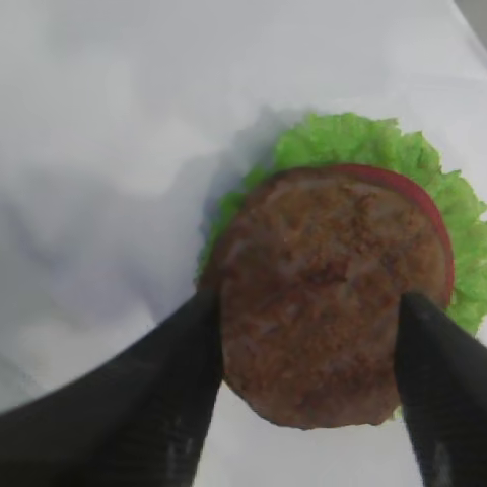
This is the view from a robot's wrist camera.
Input: The patty at (336, 305) sideways from the fingers: how far, in cm? Digits only. Use signs: + is left. If something is missing from the image, reply "null".
Output: -0.7
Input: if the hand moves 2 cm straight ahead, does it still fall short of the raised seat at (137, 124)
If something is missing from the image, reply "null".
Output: null
